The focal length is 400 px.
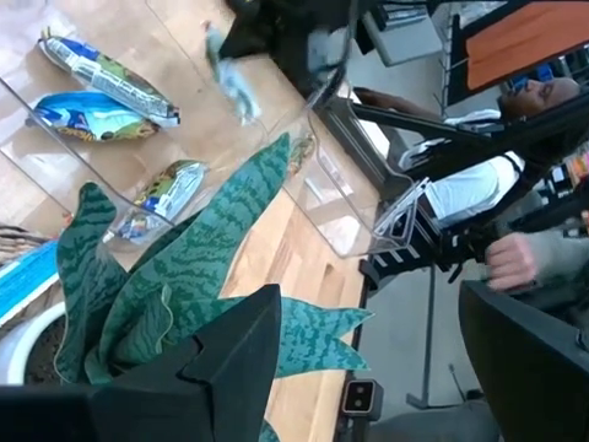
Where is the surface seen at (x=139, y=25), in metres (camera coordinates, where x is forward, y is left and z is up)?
(0.483, 0.180, 0.229)

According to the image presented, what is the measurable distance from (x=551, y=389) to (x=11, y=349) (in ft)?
0.913

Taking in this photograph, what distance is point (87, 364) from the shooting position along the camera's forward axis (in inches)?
8.10

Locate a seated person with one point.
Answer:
(573,265)

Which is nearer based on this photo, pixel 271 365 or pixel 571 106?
pixel 271 365

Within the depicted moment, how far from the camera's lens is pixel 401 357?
7.382 feet

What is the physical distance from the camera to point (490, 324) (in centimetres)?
8.4

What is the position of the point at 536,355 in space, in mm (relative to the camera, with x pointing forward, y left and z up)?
(68, -44, -24)

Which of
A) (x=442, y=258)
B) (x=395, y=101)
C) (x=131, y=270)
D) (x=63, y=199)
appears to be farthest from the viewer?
(x=395, y=101)

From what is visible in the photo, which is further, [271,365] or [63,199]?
[63,199]

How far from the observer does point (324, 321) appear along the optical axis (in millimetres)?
246

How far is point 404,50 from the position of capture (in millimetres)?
1011

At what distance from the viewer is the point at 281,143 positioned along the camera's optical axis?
212 mm

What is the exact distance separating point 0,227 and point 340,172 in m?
0.514

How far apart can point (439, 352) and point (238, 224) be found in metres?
2.762

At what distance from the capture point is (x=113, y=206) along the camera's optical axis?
0.507 feet

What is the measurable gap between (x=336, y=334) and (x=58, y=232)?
253 mm

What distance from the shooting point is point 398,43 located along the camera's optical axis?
992mm
